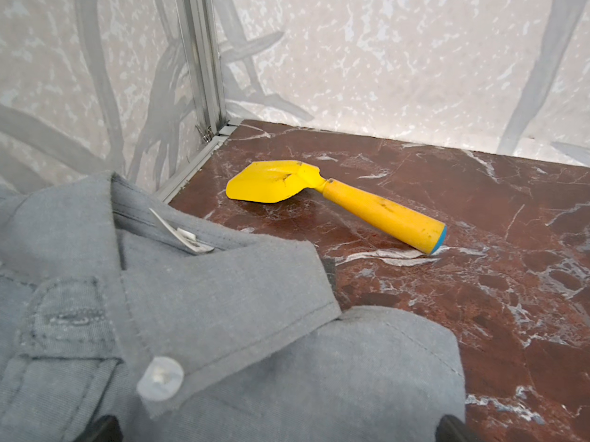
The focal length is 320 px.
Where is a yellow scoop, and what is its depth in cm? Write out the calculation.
Position in the image: (267, 182)
Endpoints: (239, 172), (446, 230)
Apparent span = sqrt((446 - 239)^2 + (230 - 172)^2) = 215 px
True span ≈ 19.4 cm
Depth = focal length * true span / apparent span = 320 * 19.4 / 215 = 28.9 cm
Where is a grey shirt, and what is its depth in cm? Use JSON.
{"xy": [10, 305], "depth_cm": 12.0}
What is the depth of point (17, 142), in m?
0.250
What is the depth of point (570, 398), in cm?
18.1
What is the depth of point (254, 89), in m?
0.443
